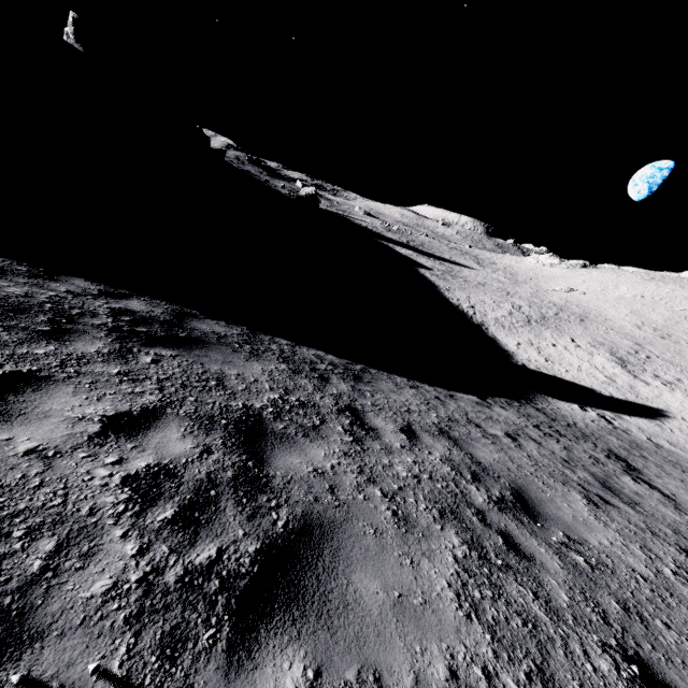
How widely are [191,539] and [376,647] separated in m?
1.33

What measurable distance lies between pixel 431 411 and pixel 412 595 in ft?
18.5

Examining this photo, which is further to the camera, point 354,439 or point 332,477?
point 354,439

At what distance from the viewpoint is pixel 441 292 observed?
3847 centimetres

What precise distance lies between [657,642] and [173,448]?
15.7 feet

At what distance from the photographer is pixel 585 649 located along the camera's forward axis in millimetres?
2725

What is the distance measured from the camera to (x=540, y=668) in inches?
93.9

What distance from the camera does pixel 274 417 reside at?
4371 mm

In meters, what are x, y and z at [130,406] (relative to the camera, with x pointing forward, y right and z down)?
(3.35, -2.08, 0.61)

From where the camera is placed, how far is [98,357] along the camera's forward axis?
4016 mm

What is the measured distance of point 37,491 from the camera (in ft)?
7.08

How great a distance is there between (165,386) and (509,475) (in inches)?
217

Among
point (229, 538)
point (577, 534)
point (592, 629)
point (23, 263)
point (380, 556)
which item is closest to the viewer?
point (229, 538)

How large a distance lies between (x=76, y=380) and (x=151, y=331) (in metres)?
2.06

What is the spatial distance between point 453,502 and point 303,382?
123 inches

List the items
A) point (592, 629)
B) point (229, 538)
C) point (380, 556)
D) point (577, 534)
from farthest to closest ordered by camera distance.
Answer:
point (577, 534) → point (592, 629) → point (380, 556) → point (229, 538)

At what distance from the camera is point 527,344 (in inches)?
1157

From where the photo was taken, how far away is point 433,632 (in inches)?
90.9

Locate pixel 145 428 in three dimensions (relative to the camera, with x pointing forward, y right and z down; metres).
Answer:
(3.13, -1.81, 0.77)

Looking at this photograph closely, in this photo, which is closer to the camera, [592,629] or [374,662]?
[374,662]

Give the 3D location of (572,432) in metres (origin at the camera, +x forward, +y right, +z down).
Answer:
(12.43, 8.25, 3.20)

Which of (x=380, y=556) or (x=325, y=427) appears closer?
(x=380, y=556)

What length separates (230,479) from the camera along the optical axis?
293cm
